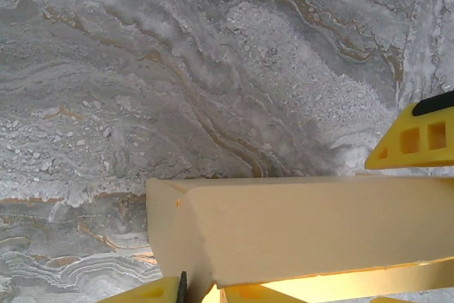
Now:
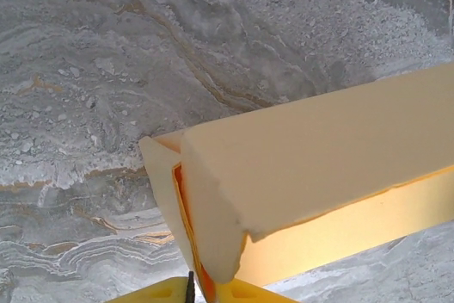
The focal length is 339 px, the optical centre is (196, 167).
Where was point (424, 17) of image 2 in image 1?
[378, 92]
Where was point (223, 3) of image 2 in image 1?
[226, 62]
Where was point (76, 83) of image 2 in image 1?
[97, 114]
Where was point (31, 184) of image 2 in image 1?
[45, 200]
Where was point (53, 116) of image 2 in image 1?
[73, 141]
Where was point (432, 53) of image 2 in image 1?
[382, 121]
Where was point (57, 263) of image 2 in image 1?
[58, 276]
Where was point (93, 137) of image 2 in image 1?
[105, 163]
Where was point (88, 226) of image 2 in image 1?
[91, 243]
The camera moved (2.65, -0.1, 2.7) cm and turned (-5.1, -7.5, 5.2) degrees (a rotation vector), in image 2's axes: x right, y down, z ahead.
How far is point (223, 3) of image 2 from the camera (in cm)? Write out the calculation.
Match in image 1: (226, 62)
Lens distortion: small
Without the rotation = (226, 62) rotated by (5.1, 7.5, -5.2) degrees = (262, 21)
Parallax in x = 262 − 223 = 39 px
Pixels from centre = 262 − 196 = 66 px
Depth = (focal length × move right − pixels from centre × move ahead) ÷ parallax = (339 × 2.65 − 66 × 2.7) ÷ 39 = (898.35 − 178.2) ÷ 39 = 720.15 ÷ 39 = 18.5 cm
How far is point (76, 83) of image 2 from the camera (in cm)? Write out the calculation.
Match in image 1: (97, 114)
Lens distortion: small
Without the rotation = (97, 114) rotated by (5.1, 7.5, -5.2) degrees = (137, 92)
Parallax in x = 137 − 76 = 61 px
Pixels from centre = 137 − 196 = -59 px
Depth = (focal length × move right − pixels from centre × move ahead) ÷ parallax = (339 × 2.65 − (-59) × 2.7) ÷ 61 = (898.35 − (-159.3)) ÷ 61 = 1057.65 ÷ 61 = 17.3 cm
